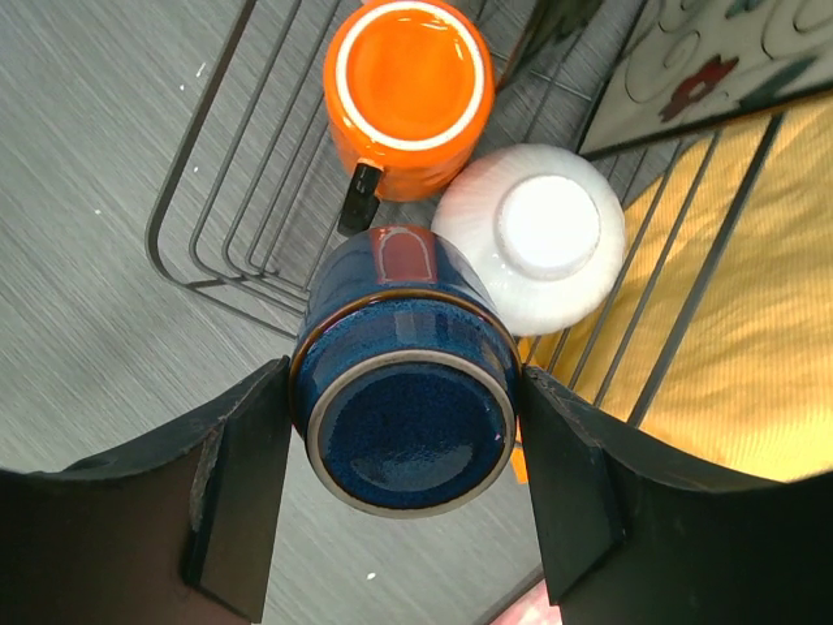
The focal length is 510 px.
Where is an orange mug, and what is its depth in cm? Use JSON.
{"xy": [409, 81], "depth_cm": 23.9}
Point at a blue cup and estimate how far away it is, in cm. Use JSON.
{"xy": [406, 367], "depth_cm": 11.4}
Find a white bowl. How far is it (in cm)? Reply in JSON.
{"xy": [530, 214], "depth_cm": 26.1}
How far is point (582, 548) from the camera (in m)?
0.090
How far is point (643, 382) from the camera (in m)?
0.271
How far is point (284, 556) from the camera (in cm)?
35.4
